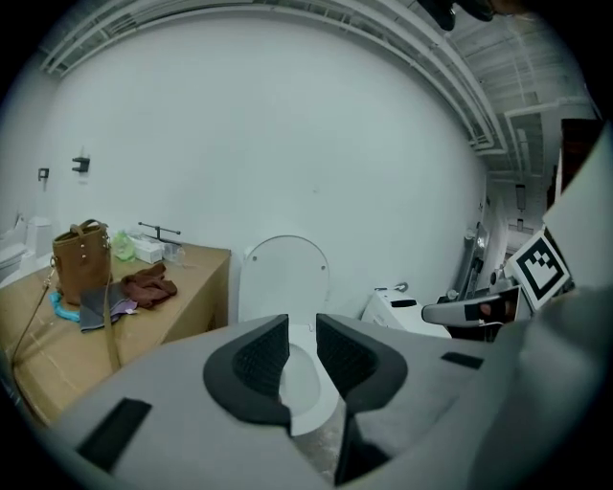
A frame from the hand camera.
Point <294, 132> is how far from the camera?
Roughly 65.2 centimetres

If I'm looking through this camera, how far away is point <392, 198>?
Roughly 87.6 centimetres

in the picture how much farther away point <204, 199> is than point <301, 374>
Roughly 14.2 centimetres

